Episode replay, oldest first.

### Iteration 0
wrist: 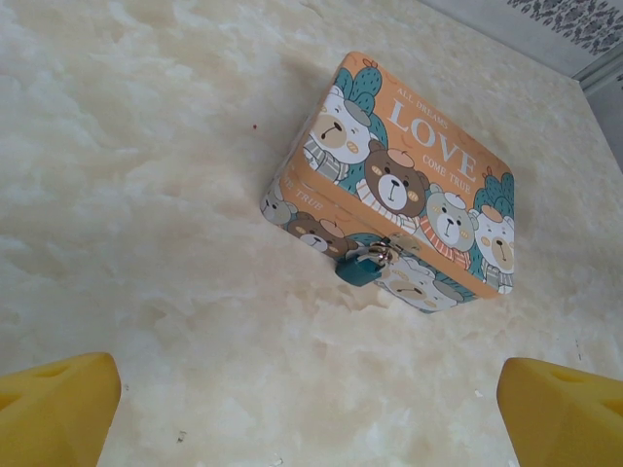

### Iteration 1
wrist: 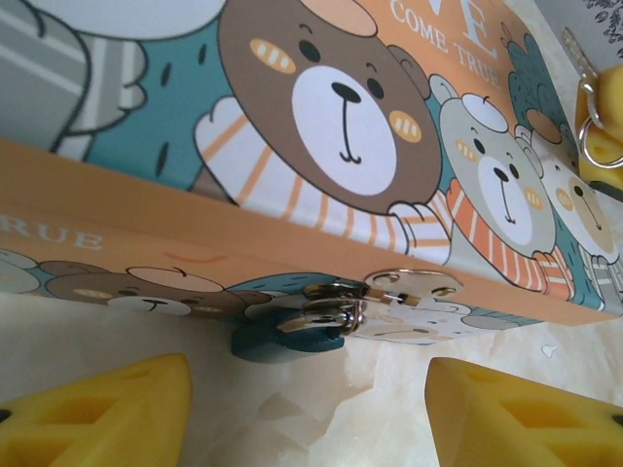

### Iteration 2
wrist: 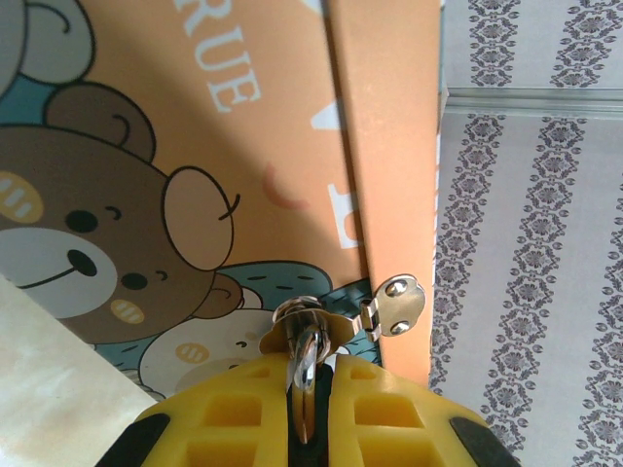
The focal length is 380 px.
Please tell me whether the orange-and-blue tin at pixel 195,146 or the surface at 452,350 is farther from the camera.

surface at 452,350

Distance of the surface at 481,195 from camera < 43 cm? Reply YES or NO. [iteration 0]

YES

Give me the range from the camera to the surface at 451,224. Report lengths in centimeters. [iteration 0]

25.5

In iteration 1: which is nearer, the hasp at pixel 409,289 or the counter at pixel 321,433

hasp

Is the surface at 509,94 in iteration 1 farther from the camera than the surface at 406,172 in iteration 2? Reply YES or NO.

YES

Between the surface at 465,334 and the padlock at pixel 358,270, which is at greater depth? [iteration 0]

surface at 465,334

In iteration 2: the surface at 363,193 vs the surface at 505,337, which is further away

surface at 505,337

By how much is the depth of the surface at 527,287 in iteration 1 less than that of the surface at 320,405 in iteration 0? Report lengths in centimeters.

15.9

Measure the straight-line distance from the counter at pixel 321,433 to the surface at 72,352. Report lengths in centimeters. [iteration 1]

7.7

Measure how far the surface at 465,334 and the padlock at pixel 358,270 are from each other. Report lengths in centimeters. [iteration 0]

12.7

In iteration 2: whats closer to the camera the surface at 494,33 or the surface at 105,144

surface at 105,144

